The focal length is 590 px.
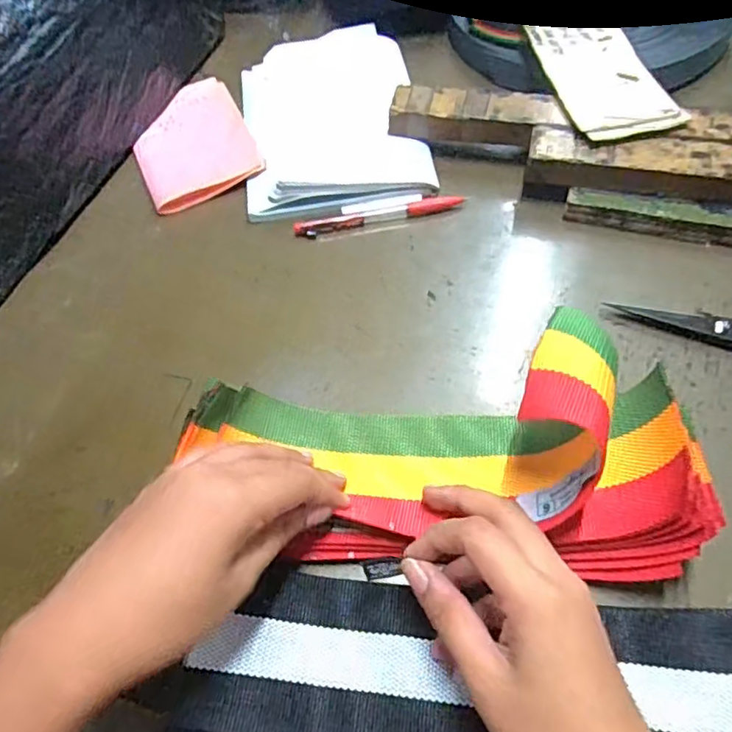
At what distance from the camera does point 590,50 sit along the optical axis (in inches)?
19.10

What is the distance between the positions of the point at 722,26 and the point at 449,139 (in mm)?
283

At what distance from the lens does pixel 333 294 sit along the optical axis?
0.435 metres

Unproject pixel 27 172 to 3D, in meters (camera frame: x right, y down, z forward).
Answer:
(-0.244, -0.140, 0.425)

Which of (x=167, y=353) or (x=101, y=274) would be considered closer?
(x=167, y=353)

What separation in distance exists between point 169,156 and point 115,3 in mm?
117

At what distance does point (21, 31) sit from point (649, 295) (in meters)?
0.474

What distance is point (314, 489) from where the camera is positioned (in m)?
0.280

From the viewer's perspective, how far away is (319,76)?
563 mm

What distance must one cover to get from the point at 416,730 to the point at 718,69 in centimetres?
61.1

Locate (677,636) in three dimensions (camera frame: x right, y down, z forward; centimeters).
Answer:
(15.4, 13.4, 29.1)

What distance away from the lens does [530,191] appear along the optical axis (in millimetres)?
471

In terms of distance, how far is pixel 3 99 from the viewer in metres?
0.394

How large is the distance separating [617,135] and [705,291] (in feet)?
0.427

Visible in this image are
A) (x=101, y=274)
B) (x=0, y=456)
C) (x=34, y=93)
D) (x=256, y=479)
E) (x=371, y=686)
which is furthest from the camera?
(x=101, y=274)

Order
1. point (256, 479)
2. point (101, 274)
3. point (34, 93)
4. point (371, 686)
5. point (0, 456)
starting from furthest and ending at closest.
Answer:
point (101, 274) → point (0, 456) → point (34, 93) → point (371, 686) → point (256, 479)

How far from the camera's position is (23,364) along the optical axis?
1.526 ft

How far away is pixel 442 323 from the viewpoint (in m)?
0.410

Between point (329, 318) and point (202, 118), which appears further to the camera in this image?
point (202, 118)

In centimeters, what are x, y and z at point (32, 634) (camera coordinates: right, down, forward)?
(-12.7, 10.2, 22.4)

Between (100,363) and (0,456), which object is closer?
(0,456)

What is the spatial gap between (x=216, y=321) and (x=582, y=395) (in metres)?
0.261

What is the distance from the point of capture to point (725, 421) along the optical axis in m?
0.354
